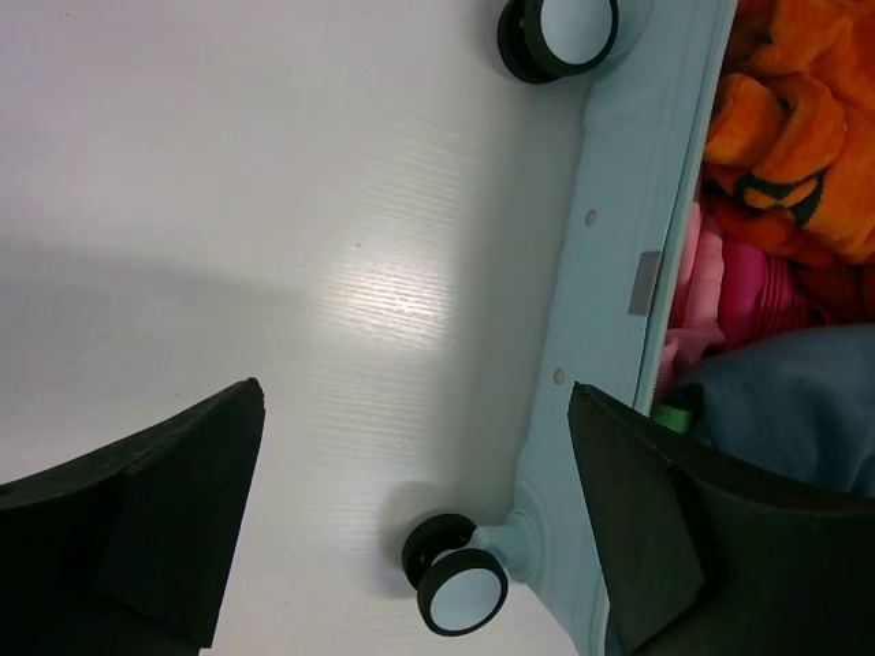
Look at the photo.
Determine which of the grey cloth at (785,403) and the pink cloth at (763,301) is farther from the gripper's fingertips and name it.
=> The pink cloth.
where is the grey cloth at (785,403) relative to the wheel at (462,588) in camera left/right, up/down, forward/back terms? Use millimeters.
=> Right 163 millimetres, up 111 millimetres, back 37 millimetres.
